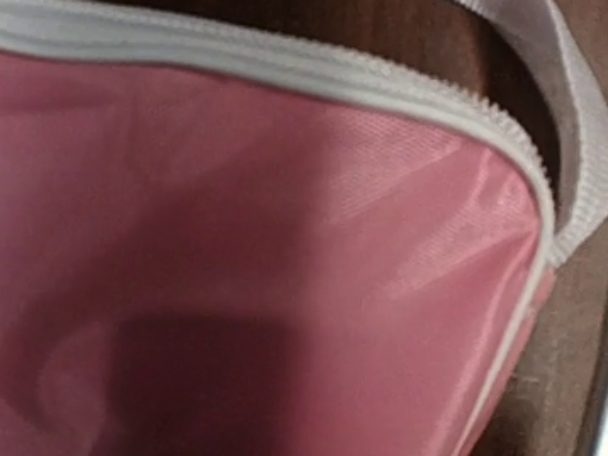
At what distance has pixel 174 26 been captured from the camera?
0.101m

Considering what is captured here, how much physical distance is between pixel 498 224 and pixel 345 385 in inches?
1.44

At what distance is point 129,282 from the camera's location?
98 mm

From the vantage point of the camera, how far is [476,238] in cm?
9.1

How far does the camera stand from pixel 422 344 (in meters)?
0.092

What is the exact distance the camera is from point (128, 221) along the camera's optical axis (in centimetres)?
9.9

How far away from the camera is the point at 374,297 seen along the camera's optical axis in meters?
0.093

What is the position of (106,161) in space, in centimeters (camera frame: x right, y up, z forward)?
(-3.6, 1.2, 9.9)

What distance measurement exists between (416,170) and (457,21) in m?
0.035

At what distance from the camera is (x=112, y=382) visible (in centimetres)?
9.7

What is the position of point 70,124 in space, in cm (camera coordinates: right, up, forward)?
(-4.4, 1.9, 10.0)

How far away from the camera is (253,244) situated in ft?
0.315

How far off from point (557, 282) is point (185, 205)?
70 millimetres

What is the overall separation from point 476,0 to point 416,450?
84 mm

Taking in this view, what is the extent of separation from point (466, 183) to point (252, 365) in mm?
47

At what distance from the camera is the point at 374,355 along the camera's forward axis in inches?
3.64

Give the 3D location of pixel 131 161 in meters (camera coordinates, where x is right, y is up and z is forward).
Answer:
(-0.031, 0.012, 0.099)

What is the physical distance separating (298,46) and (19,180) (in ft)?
0.193
